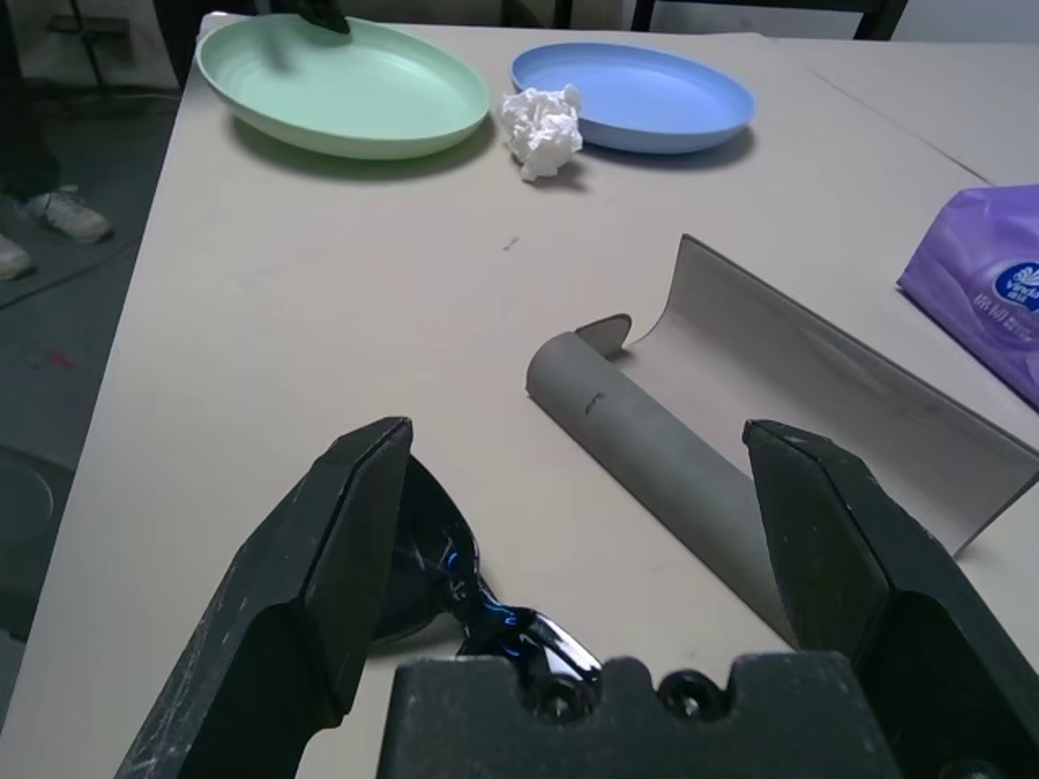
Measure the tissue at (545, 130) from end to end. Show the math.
Physical span ≈ 5.0 cm
Opposite edges: (532, 88), (558, 167)
Span in the image = sqrt((558 - 532)^2 + (167 - 88)^2) = 83 px
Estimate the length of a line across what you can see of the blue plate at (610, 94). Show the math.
Physical span ≈ 18.0 cm
Opposite edges: (511, 78), (750, 118)
Span in the image = sqrt((750 - 511)^2 + (118 - 78)^2) = 242 px
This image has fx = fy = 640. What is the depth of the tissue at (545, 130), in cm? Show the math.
Depth = focal length * physical span / span in the image = 640 * 5.0 / 83 = 38.6 cm
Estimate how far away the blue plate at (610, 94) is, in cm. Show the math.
Depth = focal length * physical span / span in the image = 640 * 18.0 / 242 = 47.6 cm
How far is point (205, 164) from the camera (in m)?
0.369
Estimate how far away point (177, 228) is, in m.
0.319
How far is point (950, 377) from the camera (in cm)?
30.6
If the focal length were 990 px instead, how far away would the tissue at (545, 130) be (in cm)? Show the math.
Depth = focal length * physical span / span in the image = 990 * 5.0 / 83 = 59.6 cm
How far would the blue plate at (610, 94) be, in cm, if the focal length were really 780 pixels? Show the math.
Depth = focal length * physical span / span in the image = 780 * 18.0 / 242 = 58.0 cm
